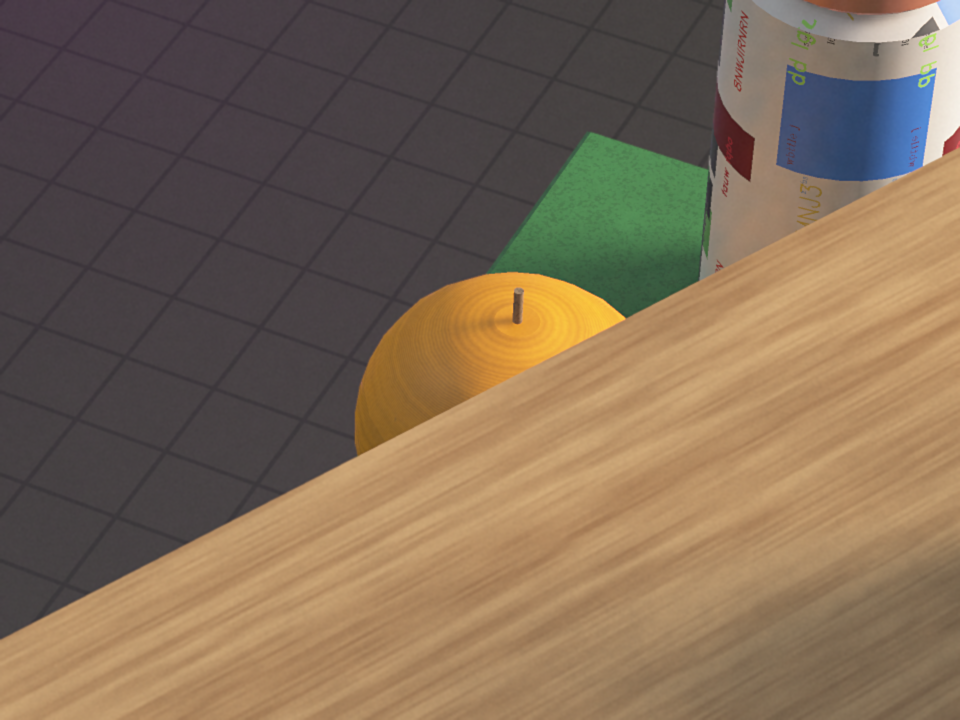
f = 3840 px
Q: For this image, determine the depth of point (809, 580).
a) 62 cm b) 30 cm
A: a
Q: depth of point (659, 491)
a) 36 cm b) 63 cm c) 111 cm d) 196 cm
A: b
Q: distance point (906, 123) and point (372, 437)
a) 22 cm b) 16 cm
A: b
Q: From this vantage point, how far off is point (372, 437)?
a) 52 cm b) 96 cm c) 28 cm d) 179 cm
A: b
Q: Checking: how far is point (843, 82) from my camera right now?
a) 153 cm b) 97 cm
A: b
